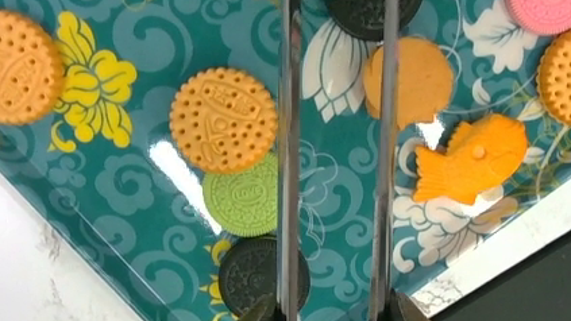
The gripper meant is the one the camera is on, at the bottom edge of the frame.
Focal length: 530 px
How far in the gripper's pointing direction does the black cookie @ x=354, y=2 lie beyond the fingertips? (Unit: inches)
5.8 in
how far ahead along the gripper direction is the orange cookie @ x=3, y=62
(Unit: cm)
12.3 cm
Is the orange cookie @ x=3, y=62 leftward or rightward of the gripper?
left
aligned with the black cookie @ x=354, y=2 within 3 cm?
yes
